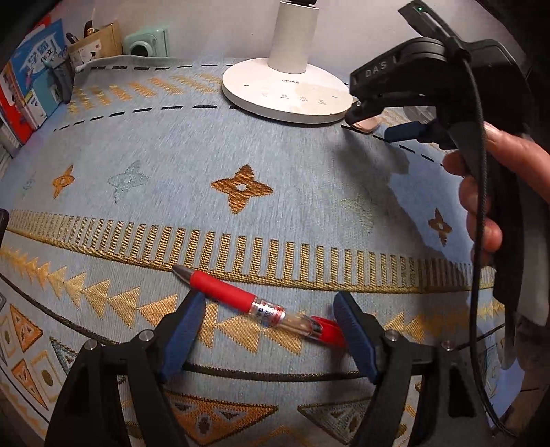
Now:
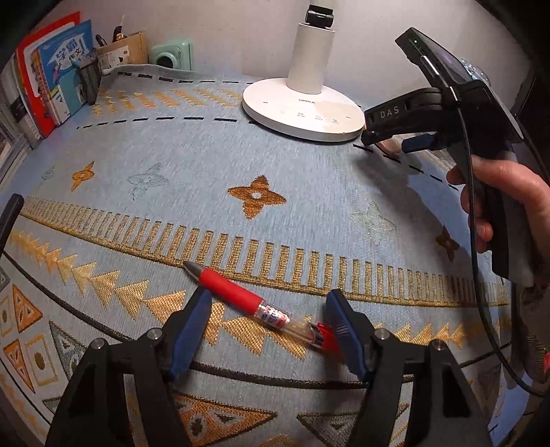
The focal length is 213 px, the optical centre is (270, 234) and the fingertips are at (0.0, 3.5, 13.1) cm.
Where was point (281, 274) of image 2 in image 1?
[272, 270]
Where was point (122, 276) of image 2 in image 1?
[113, 285]
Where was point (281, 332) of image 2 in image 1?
[276, 328]
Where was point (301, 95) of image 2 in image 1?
[285, 75]
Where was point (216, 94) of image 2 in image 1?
[194, 79]
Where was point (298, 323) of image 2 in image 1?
[294, 317]
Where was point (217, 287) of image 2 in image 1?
[209, 289]
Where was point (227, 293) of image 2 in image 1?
[219, 294]
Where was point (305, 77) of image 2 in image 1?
[288, 56]
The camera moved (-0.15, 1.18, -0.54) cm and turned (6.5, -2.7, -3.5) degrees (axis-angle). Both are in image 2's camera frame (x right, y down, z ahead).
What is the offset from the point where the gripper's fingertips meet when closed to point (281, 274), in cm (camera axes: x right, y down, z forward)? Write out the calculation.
In image 1: (272, 270)
Lens distortion: small
Without the rotation = (272, 270) rotated by (-6.5, 2.7, 3.5) degrees = (279, 296)
Shift in y = 296 − 274 = 22 px
Pixels from centre = 296 − 234 = 62 px
Depth = (focal length × move down − pixels from centre × move ahead) ÷ shift = (213 × 1.18 − 62 × (-0.54)) ÷ 22 = (251.34 − (-33.48)) ÷ 22 = 284.82 ÷ 22 = 12.9 cm
Right of the camera = (x − centre x) × depth ÷ focal length = (281 − 270) × 12.9 ÷ 213 = 0.7 cm
Down from the camera = (y − centre y) × depth ÷ focal length = (274 − 234) × 12.9 ÷ 213 = 2.4 cm
From the fingertips = (right, down, depth) − fingertips = (0.7, 2.4, 12.9) − (0.0, 3.5, 13.1) = (0.7, -1.1, -0.2) cm
Between the fingers? maybe
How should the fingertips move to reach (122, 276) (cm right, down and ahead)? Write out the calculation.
In image 1: (113, 285)
Lens distortion: large, but it mostly cancels out here
Without the rotation = (113, 285) rotated by (-6.5, 2.7, 3.5) degrees = (120, 300)
Shift in y = 300 − 276 = 24 px
Pixels from centre = 300 − 234 = 66 px
Depth = (focal length × move down − pixels from centre × move ahead) ÷ shift = (213 × 1.18 − 66 × (-0.54)) ÷ 24 = (251.34 − (-35.64)) ÷ 24 = 286.98 ÷ 24 = 12.0 cm
Right of the camera ≈ -10.4 cm
Down from the camera ≈ 2.9 cm
From the fingertips = (right, down, depth) − fingertips = (-10.4, 2.9, 12.0) − (0.0, 3.5, 13.1) = (-10.4, -0.6, -1.1) cm
Between the fingers? no
